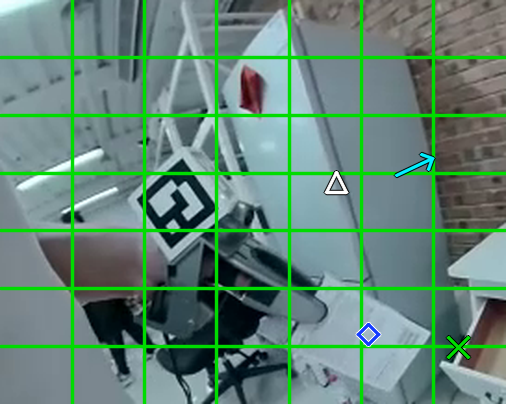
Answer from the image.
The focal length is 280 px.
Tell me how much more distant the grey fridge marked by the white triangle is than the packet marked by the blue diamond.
620 millimeters
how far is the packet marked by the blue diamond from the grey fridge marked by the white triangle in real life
667 millimeters
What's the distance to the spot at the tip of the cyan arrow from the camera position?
1147 millimeters
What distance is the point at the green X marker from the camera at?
1098 millimeters
